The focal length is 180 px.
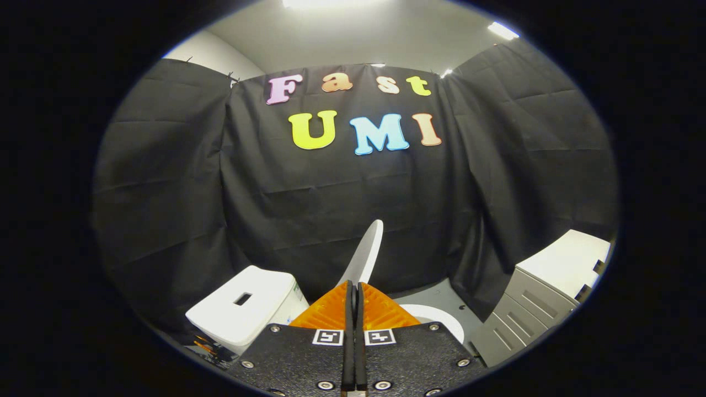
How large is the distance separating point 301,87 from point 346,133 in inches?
22.00

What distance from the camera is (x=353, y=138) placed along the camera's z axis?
1.019 m

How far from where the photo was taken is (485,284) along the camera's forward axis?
0.766 meters

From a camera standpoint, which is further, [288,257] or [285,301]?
[288,257]

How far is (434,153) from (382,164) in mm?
368

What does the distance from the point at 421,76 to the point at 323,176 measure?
122.0 centimetres

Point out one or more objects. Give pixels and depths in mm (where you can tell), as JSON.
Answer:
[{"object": "toilet seat", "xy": [441, 319]}, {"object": "toilet tank", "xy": [242, 309], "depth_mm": 278}, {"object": "toilet lid", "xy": [365, 253]}, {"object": "grey cabinet", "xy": [529, 309]}]

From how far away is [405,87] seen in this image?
1.012 m

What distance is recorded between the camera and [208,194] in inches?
28.27

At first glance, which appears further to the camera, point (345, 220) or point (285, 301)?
point (345, 220)

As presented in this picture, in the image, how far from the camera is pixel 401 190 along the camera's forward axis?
105.8 centimetres

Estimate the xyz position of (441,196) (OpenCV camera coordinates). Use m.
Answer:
(0.539, -0.033, 1.063)

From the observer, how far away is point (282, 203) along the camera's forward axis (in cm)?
98.1

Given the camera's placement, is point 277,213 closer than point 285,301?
No

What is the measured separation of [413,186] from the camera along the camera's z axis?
1.069 m

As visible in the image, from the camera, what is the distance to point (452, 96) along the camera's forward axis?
3.137ft

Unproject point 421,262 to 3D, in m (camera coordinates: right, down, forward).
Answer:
(0.444, 0.491, 1.120)

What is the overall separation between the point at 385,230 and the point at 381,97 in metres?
1.026
